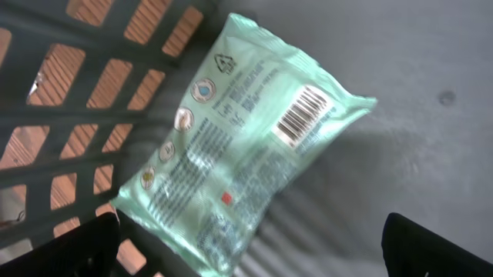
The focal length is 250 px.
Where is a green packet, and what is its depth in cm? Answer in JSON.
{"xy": [266, 108], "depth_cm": 12.0}
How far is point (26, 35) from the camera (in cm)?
7.7
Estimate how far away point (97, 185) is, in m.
0.15
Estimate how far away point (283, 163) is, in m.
0.12
